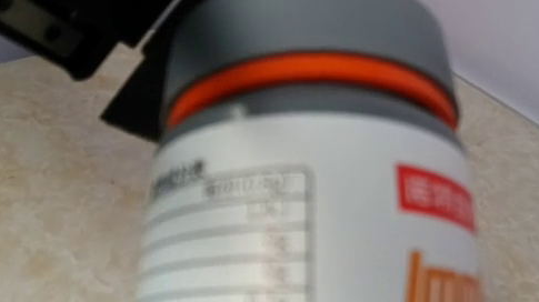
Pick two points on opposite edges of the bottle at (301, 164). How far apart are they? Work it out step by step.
Physical span: about 4.5 cm
Edge pixels: (155, 164), (466, 164)
Apparent span = 466 - 155 = 311 px
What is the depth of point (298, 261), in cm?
6.0
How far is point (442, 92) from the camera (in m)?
0.084
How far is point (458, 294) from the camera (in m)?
0.066
